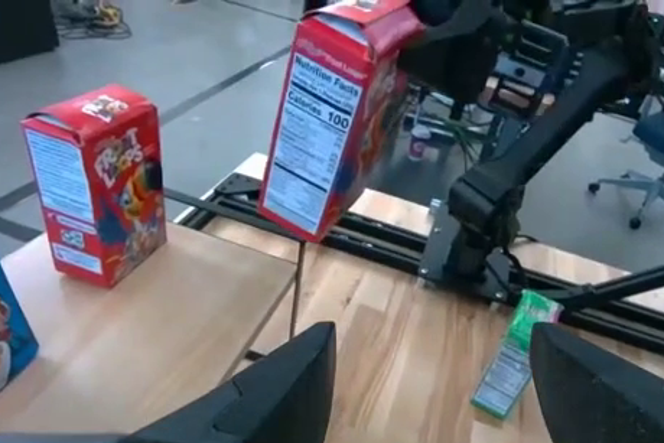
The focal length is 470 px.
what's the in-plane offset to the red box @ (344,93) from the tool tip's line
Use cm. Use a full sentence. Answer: The horizontal and vertical correction to target the red box @ (344,93) is 3.6 cm to the left and 5.6 cm up.
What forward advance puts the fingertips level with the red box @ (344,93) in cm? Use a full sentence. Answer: In the pointing direction, the distance still to close between the jaws and the red box @ (344,93) is 13.8 cm.
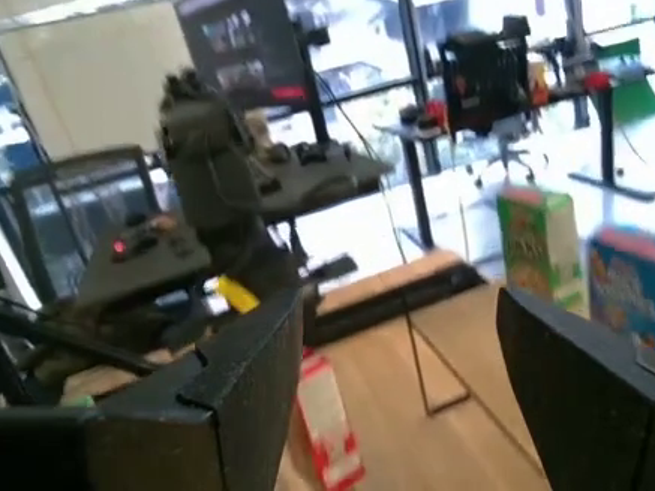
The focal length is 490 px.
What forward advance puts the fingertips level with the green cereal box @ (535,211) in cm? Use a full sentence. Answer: In the pointing direction, the distance still to close between the jaws and the green cereal box @ (535,211) is 35.2 cm.
